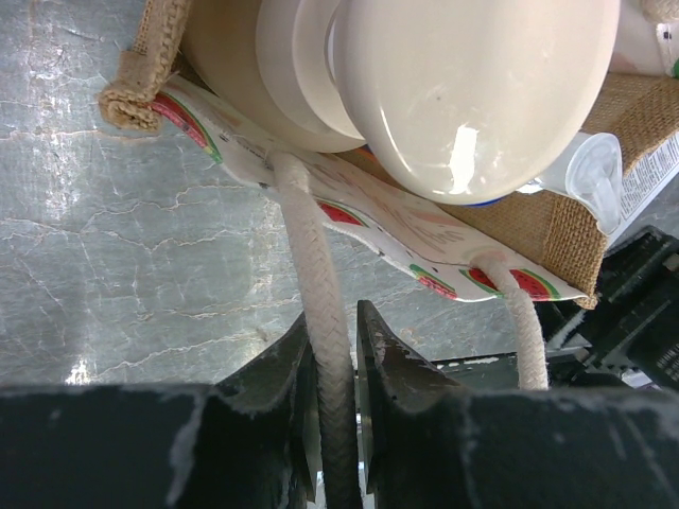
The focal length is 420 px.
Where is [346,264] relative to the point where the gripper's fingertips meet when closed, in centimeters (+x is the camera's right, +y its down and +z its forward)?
(0.3, -1.1, 17.1)

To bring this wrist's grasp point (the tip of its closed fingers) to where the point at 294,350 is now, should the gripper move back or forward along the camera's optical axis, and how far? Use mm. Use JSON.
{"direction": "back", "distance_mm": 53}

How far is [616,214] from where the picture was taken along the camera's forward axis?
132 millimetres

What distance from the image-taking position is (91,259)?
0.807 ft

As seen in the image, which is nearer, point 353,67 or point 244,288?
point 353,67

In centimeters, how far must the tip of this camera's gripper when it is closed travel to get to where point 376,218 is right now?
4.1

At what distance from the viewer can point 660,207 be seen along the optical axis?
1.477ft

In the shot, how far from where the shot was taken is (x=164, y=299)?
10.83 inches

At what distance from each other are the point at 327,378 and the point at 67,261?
8.55 inches

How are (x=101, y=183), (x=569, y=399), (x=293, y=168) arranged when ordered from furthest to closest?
(x=101, y=183) → (x=293, y=168) → (x=569, y=399)

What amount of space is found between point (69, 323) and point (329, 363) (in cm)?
23.5

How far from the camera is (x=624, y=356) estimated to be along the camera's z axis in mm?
266

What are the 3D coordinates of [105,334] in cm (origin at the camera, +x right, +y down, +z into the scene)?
(-15.8, 5.3, 26.9)

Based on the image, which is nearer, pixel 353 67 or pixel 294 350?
pixel 353 67

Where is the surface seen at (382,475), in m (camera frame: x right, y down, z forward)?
(0.006, 0.034, 0.063)

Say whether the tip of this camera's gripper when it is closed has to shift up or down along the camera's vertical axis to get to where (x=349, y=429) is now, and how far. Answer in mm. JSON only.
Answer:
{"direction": "down", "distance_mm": 21}

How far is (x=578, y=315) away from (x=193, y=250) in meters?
0.26

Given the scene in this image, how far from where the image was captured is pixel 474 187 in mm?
70

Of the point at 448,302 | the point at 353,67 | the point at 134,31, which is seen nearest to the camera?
the point at 353,67

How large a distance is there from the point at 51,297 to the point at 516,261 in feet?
0.89

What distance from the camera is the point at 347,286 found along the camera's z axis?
33.0 centimetres

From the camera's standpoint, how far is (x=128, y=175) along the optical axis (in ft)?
0.77

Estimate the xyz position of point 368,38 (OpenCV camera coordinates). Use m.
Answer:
(0.003, -0.030, 0.057)

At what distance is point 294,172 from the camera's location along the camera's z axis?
12.9cm

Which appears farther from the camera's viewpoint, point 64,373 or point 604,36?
point 64,373

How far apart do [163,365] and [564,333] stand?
0.28 metres

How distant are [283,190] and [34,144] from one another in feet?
0.56
